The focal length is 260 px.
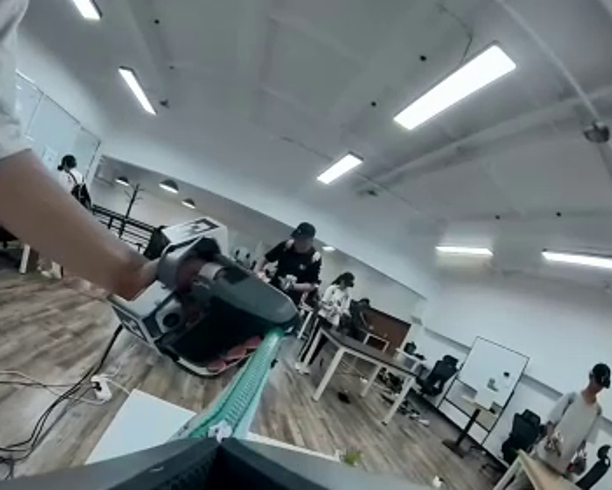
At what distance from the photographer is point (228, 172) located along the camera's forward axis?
216.63 inches

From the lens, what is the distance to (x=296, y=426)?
207.5cm

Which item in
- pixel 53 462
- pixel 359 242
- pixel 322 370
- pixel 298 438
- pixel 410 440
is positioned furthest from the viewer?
pixel 359 242

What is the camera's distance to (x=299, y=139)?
17.063ft

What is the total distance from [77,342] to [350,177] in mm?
5355

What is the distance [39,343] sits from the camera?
4.087ft

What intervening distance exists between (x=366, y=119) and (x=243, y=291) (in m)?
4.35

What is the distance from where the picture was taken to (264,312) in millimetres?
220

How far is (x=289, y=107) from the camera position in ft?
14.43

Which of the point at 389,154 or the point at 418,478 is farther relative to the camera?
the point at 389,154

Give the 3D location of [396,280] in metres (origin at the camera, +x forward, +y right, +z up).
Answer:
(6.414, 2.140, -0.783)

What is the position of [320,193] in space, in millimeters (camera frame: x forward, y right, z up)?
(5922, 329, 1099)

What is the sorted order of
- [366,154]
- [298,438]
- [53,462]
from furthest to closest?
[366,154]
[298,438]
[53,462]

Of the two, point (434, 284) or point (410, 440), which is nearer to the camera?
point (410, 440)

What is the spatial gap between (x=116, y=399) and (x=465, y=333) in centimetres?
628.2

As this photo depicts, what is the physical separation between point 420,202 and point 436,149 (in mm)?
1663

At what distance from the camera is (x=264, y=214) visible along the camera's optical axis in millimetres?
5705

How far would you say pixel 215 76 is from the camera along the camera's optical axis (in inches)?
158.91

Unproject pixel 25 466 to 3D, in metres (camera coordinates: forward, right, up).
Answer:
(0.436, -1.141, -0.901)

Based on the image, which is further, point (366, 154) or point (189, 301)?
point (366, 154)

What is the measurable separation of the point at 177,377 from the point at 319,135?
14.724ft

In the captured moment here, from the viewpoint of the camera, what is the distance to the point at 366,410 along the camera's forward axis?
3.30 metres

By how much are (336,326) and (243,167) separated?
3.74 meters
